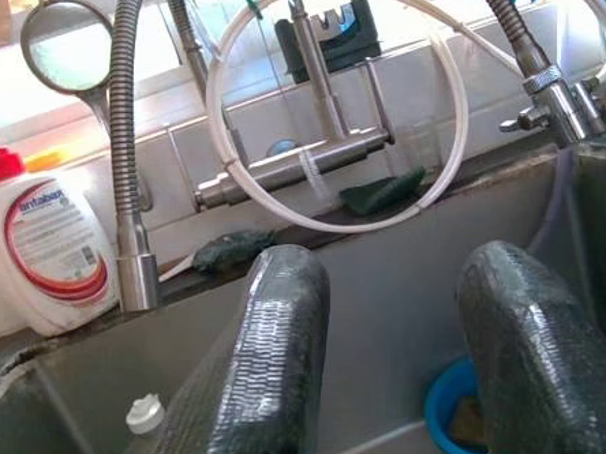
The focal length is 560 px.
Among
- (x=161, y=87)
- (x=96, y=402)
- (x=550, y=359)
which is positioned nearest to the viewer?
(x=550, y=359)

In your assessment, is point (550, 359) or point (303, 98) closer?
point (550, 359)

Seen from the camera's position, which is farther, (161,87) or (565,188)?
(161,87)

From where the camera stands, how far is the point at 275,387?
0.062m

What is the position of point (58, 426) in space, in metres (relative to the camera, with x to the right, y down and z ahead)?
(-0.199, 0.163, 0.461)

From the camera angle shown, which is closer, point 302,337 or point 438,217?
point 302,337

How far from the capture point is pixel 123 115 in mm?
335

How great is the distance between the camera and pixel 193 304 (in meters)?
0.468

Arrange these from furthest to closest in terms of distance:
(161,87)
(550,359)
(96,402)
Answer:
(161,87), (96,402), (550,359)

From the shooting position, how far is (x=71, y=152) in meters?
0.532

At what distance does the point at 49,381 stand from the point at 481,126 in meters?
0.450

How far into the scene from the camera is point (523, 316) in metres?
0.071

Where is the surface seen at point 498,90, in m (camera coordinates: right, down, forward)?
(0.193, -0.135, 0.524)

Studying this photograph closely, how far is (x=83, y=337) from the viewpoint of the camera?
46.5cm

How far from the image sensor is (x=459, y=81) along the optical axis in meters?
0.513

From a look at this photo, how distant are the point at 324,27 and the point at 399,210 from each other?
0.186 m

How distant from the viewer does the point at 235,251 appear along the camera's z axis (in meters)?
0.480

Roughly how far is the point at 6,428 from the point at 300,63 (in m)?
0.376

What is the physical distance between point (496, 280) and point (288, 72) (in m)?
0.472

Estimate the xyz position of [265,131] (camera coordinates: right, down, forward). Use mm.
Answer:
(-34, -89, 518)

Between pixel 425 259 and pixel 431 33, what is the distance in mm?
217

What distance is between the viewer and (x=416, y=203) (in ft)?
1.552
